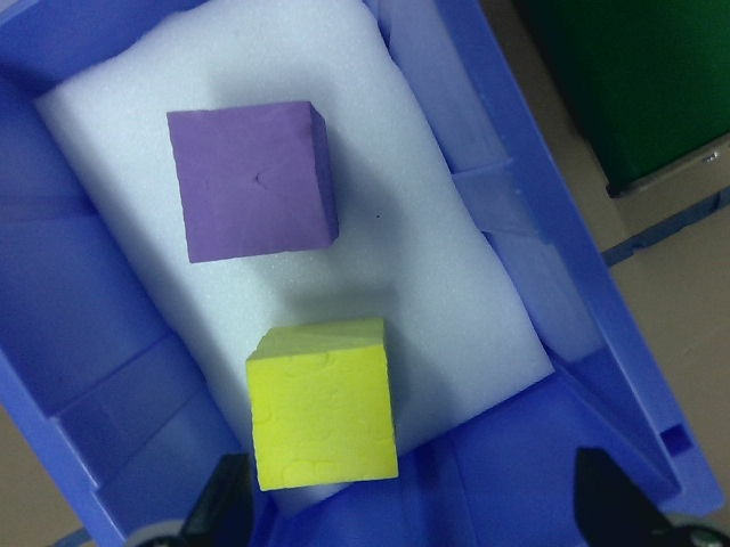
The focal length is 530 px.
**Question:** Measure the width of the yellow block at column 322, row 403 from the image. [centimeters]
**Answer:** roughly 6.0 cm

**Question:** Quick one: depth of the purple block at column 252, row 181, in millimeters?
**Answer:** Close to 209 mm.

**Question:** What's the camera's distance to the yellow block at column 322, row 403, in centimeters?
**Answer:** 22.3 cm or so.

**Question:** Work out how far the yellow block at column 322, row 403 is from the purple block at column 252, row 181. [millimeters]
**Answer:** It comes to 96 mm.

